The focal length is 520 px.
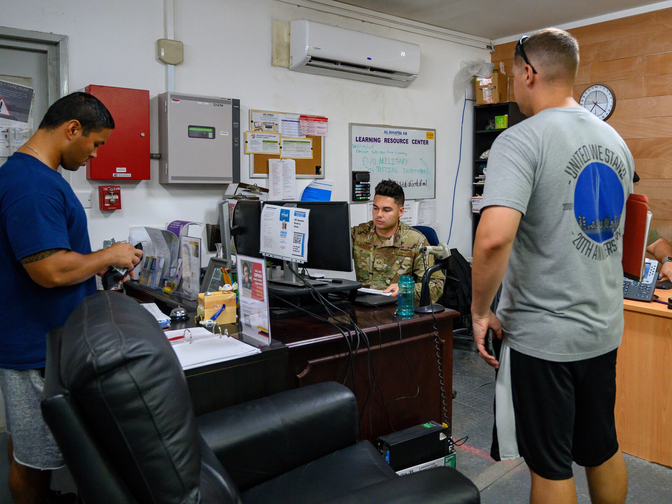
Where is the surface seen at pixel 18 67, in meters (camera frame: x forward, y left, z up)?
(2.79, 1.69, 0.98)

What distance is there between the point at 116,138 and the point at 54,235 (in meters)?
1.51

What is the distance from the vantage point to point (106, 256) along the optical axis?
173cm

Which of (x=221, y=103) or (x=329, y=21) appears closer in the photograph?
(x=221, y=103)

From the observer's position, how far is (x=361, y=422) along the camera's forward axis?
204 centimetres

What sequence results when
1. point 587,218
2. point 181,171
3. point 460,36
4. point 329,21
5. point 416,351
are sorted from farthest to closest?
point 460,36 → point 329,21 → point 181,171 → point 416,351 → point 587,218

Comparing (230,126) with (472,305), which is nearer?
(472,305)

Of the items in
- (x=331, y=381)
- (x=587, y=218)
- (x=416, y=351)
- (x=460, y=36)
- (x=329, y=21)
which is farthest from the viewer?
(x=460, y=36)

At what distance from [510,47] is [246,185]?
301 centimetres

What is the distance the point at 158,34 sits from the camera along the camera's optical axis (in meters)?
3.12

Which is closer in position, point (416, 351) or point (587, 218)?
point (587, 218)

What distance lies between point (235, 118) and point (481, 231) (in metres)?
2.34

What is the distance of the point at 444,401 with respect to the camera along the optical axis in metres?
2.34

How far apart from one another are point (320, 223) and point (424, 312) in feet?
1.89

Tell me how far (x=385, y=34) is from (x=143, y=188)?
2309mm

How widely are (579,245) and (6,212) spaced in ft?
5.34

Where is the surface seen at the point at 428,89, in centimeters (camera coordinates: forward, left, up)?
(452, -80, 140)

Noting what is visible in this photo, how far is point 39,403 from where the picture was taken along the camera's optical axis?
160 centimetres

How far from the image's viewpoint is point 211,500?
898 mm

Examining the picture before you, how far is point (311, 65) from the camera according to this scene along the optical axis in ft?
12.1

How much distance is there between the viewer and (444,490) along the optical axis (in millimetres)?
1128

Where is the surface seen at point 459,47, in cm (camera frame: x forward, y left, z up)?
(470, -111, 184)

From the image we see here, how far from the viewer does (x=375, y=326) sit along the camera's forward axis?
6.62ft
